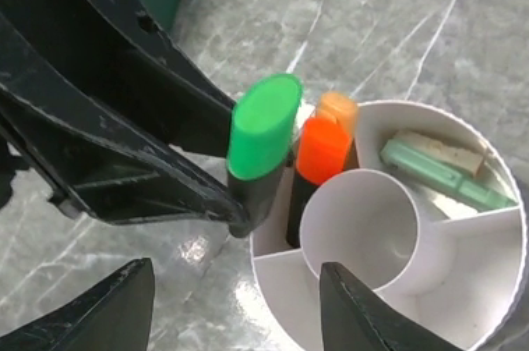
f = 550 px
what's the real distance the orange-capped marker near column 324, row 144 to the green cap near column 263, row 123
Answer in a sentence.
Measured point to point, the orange-capped marker near column 324, row 144 and the green cap near column 263, row 123 are 11.8 centimetres apart.
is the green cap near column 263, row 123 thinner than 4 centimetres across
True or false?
True
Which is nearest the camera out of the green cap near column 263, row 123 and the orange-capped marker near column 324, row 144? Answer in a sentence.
For the green cap near column 263, row 123 versus the orange-capped marker near column 324, row 144, closer to the camera is the green cap.
